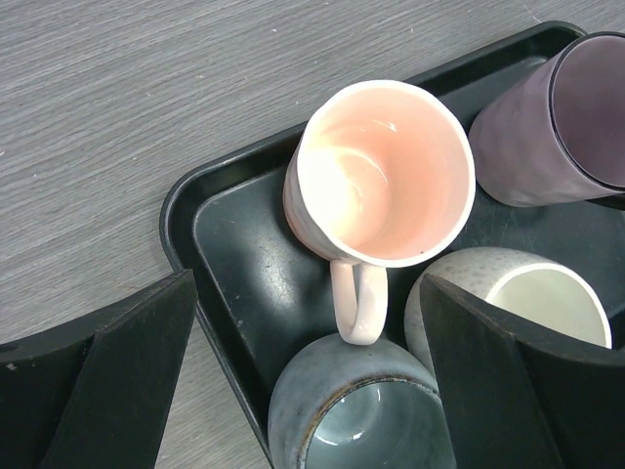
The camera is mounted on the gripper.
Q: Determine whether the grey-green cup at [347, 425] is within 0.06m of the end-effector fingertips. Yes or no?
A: no
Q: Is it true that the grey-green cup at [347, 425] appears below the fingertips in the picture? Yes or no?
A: yes
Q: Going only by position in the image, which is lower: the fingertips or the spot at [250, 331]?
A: the spot at [250, 331]
